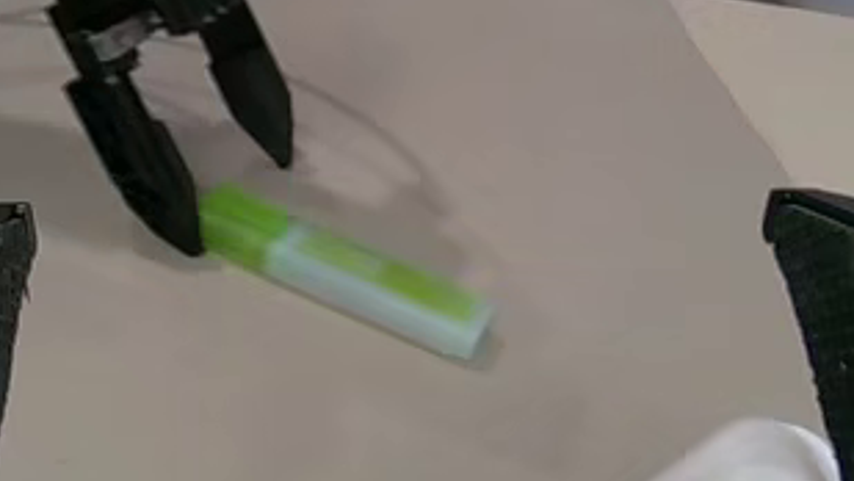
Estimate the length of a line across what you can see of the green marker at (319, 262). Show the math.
Actual span: about 10.9 cm
Opposite edges: (200, 210), (483, 334)
Span in the image = sqrt((483 - 200)^2 + (334 - 210)^2) = 309 px
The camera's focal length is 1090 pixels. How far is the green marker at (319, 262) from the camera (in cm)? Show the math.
Depth = focal length * actual span / span in the image = 1090 * 10.9 / 309 = 38.4 cm
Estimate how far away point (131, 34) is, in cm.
37.1
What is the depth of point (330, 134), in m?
0.474
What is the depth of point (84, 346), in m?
0.336
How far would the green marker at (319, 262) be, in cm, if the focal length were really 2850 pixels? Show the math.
Depth = focal length * actual span / span in the image = 2850 * 10.9 / 309 = 100.5 cm
